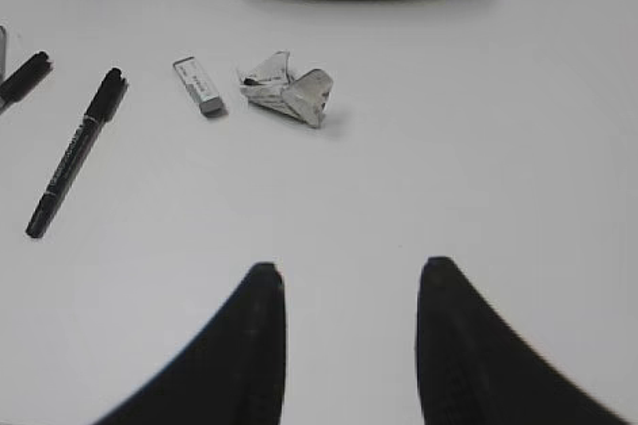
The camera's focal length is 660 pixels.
Q1. Determine the axial distance between the fingertips and the black pen at <107, 98>. In centimetres, please.
A1. 34.3

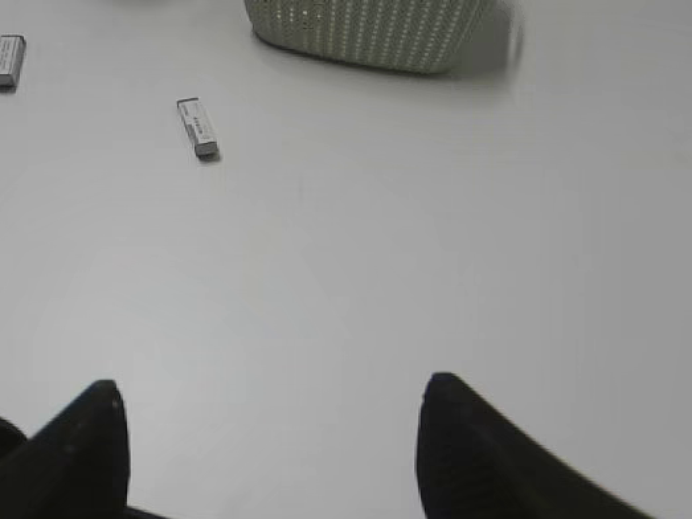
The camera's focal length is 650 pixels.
Q2. Determine the axial distance between the fingertips and the basket at <418, 36>. In centimetres, please.
A2. 41.6

